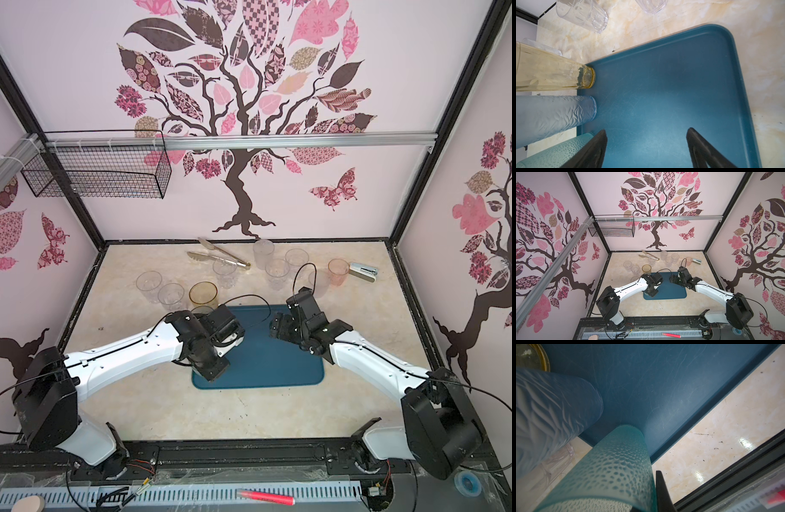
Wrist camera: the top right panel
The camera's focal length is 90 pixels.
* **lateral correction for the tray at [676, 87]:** right
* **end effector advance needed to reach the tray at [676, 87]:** 0.09 metres
